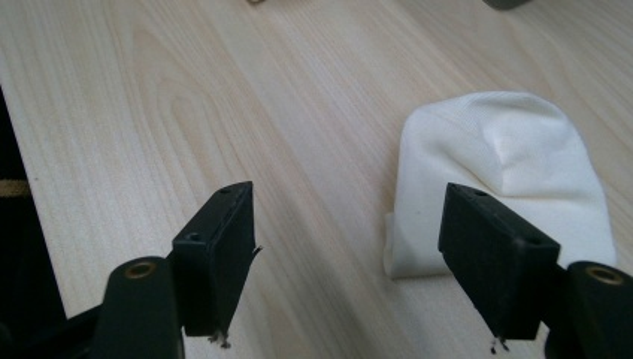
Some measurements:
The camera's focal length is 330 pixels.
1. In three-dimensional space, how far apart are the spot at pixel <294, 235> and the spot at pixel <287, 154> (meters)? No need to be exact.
about 0.04 meters
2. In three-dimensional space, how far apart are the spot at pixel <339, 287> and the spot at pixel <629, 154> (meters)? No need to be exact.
about 0.15 meters
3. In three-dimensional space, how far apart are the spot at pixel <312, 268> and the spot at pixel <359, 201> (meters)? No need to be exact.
about 0.04 meters
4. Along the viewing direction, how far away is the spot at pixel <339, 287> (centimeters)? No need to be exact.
about 13 centimeters
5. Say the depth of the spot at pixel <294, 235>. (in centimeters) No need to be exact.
about 14 centimeters
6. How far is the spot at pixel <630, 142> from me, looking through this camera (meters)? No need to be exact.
about 0.16 meters
